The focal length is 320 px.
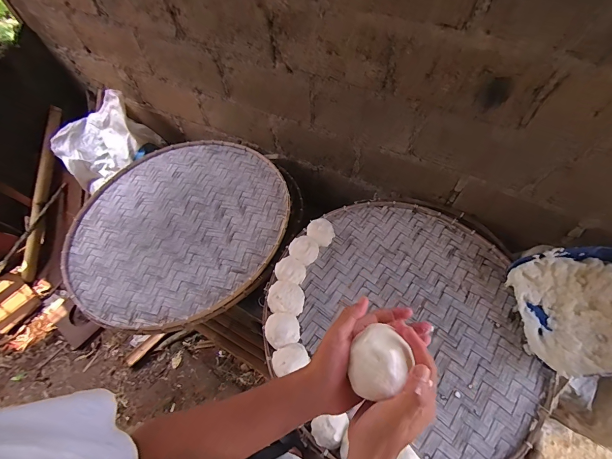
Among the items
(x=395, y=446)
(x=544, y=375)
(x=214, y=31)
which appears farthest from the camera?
(x=214, y=31)

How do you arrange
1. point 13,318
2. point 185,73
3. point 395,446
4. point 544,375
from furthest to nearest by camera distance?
point 13,318
point 185,73
point 544,375
point 395,446

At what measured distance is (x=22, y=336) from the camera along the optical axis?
4.413ft

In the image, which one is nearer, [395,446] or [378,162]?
[395,446]

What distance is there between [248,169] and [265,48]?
0.384 meters

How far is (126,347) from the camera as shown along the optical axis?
136.4 cm

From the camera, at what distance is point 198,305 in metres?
0.832

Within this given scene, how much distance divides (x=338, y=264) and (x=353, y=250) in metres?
0.062

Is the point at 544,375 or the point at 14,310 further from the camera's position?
the point at 14,310

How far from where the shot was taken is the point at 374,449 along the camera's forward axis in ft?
1.048

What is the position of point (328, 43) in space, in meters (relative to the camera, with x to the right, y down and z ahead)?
(0.053, -0.448, 0.769)

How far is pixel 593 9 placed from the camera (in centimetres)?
50.7

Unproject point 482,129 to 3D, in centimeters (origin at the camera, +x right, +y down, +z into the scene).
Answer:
(42.0, -23.7, 76.0)

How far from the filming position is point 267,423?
37.0cm

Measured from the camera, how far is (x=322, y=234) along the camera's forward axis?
0.916 m

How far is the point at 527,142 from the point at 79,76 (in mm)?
1676

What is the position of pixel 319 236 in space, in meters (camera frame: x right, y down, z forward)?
(0.039, 0.019, 0.919)

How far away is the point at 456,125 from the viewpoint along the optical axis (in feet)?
2.575

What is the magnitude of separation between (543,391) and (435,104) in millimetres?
708

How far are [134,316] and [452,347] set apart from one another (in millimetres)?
805

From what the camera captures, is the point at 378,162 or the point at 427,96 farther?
the point at 378,162

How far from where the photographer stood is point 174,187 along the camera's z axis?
1093mm

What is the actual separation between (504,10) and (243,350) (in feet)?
3.580
